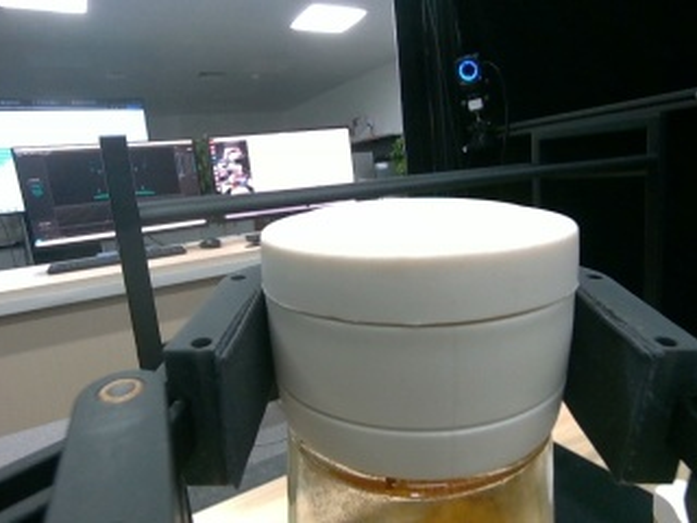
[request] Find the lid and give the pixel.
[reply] [419, 327]
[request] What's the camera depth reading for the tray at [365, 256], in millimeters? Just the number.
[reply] can't see any tray
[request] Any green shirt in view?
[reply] no
